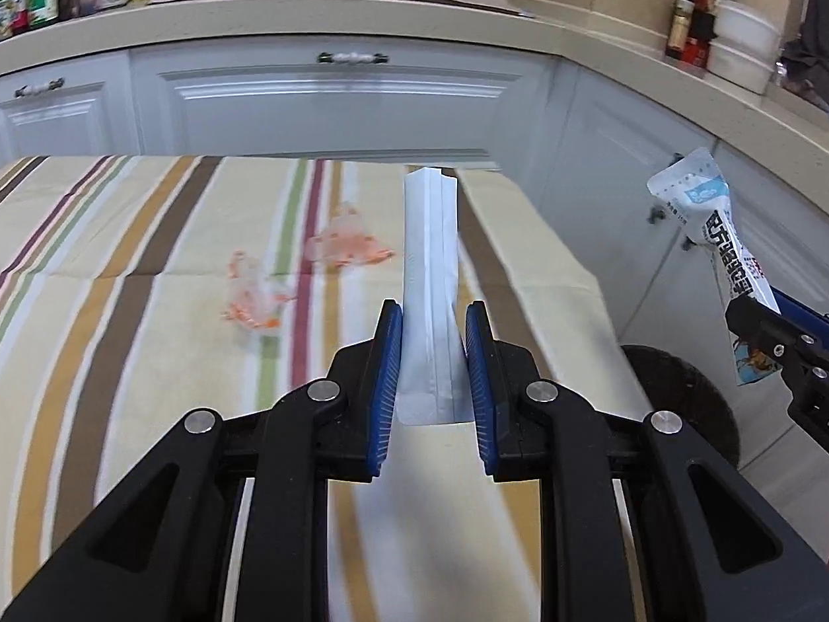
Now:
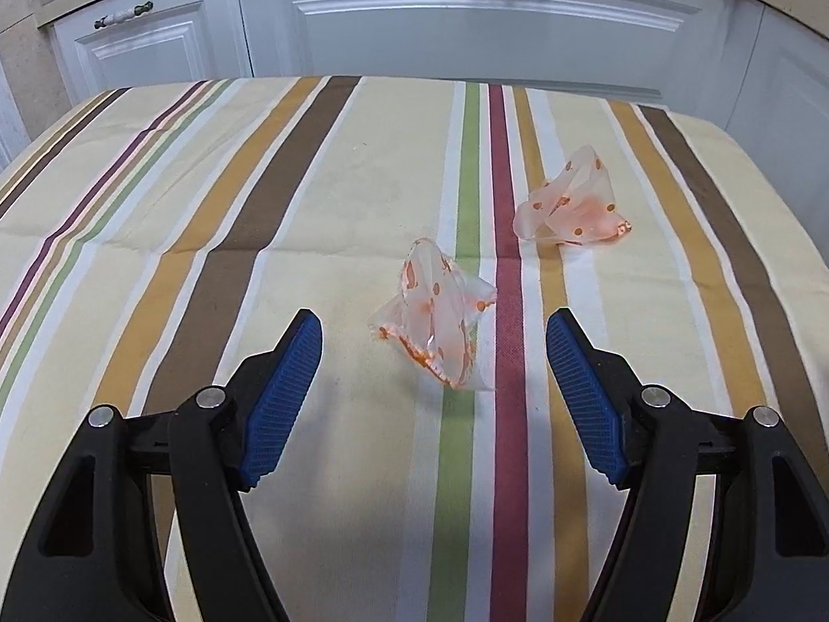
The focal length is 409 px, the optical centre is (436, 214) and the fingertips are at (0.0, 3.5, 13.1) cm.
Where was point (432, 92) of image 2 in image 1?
[273, 168]
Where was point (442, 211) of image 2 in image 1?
[269, 247]
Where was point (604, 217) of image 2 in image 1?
[369, 246]
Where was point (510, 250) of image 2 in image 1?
[308, 269]
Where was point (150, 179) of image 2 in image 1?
[79, 230]
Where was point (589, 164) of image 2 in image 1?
[370, 213]
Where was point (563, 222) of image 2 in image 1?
[336, 249]
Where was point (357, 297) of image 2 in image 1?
[218, 299]
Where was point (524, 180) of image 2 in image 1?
[325, 226]
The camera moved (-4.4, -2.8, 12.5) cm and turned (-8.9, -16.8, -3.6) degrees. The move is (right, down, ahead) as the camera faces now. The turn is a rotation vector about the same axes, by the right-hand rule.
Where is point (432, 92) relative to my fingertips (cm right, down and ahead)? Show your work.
In image 1: (273, 168)
Lens distortion: too large to triangulate
Estimated depth ~ 33.6 cm
Right of the camera ~ -0.3 cm
Down from the camera ~ -10.3 cm
Offset = (right, down, depth) - fingertips = (-0.3, -10.3, 33.6) - (0.0, 3.5, 13.1) = (-0.3, -13.8, 20.5) cm
Would closing now pinch that exact spot? no
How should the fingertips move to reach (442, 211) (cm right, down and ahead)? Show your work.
In image 1: (269, 247)
Lens distortion: too large to triangulate
Estimated depth ~ 22.3 cm
Right of the camera = (x - centre x) * depth / focal length = (442 - 436) * 22.3 / 409 = 0.3 cm
Down from the camera = (y - centre y) * depth / focal length = (211 - 214) * 22.3 / 409 = -0.2 cm
Offset = (right, down, depth) - fingertips = (0.3, -0.2, 22.3) - (0.0, 3.5, 13.1) = (0.3, -3.7, 9.2) cm
Would closing now pinch that exact spot? no
